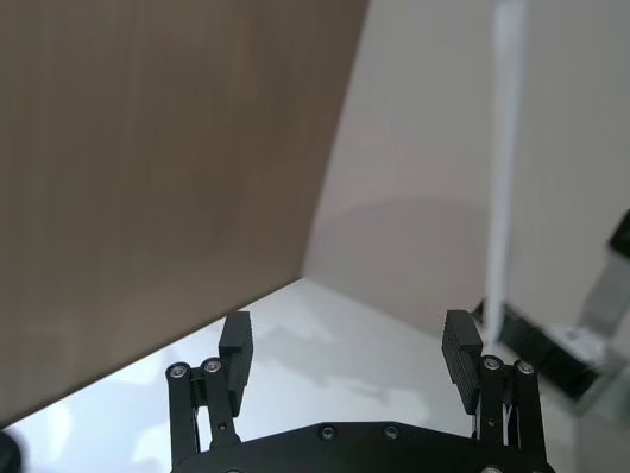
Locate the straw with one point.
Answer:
(504, 170)

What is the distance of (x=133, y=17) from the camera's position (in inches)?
15.49

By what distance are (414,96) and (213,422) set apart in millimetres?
691

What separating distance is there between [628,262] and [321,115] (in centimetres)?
50.3

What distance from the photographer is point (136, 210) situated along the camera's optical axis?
47.6cm

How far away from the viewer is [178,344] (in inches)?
23.87

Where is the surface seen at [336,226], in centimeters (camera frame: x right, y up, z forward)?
(4.1, 1.9, 85.6)

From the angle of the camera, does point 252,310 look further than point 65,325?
Yes

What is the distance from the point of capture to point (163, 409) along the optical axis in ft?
1.633

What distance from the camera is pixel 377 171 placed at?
0.801 metres

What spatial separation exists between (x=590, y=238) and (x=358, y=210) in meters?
0.368

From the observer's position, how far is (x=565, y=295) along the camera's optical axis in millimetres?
696

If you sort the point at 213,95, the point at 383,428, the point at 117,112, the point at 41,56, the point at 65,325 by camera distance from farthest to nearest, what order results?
1. the point at 213,95
2. the point at 65,325
3. the point at 117,112
4. the point at 41,56
5. the point at 383,428

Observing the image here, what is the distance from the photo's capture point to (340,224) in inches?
33.55

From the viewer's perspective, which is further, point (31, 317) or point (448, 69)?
point (448, 69)

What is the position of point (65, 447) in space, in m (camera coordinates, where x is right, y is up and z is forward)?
(-0.222, -0.188, 0.424)

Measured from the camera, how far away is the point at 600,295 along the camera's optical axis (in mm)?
382

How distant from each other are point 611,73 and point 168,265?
0.633 metres
